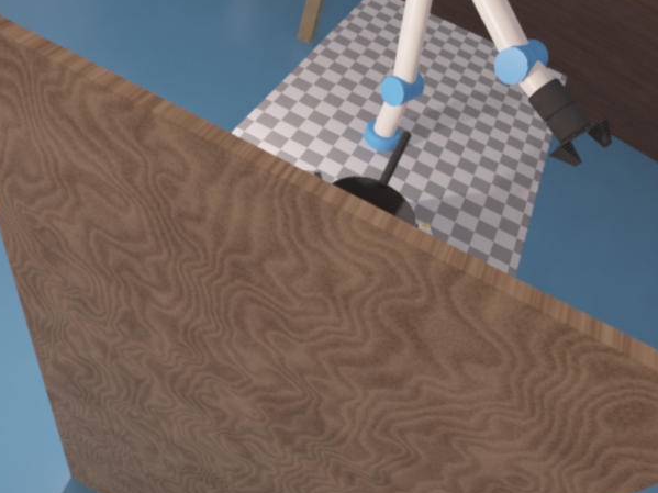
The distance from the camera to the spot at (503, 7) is 1095 millimeters.
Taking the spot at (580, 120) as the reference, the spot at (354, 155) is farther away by 352 millimeters.
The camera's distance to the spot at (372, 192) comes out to 1236 millimeters.
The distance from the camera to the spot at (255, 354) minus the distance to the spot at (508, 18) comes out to -430 millimeters.
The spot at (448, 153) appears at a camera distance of 1530 millimeters.
